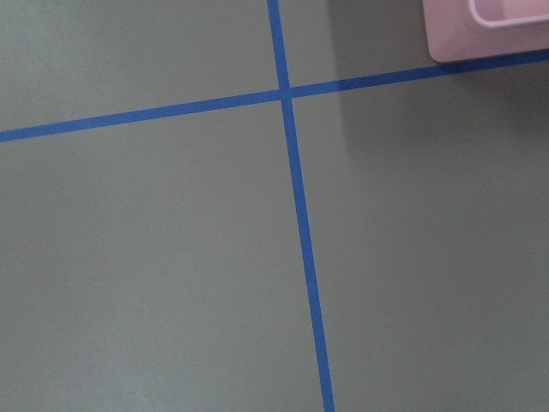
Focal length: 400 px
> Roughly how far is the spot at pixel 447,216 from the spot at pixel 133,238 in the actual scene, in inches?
11.6
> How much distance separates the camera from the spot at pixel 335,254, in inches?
14.7
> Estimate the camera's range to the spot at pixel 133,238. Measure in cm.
37.8
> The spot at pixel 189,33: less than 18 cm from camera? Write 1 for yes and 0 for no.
0
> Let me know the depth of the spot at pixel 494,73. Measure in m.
0.364
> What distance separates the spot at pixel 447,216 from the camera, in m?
0.370
